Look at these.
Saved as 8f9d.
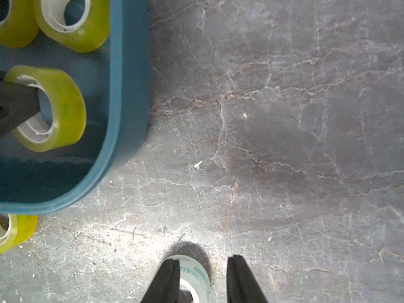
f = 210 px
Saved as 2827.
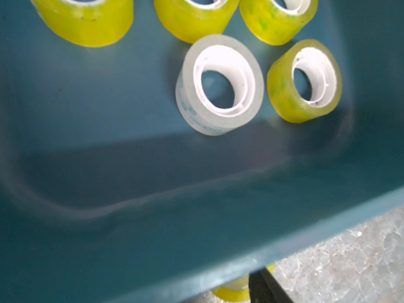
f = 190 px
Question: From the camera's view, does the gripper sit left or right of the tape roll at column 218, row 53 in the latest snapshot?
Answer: Left

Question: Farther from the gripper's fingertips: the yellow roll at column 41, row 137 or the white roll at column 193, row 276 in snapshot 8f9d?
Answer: The yellow roll

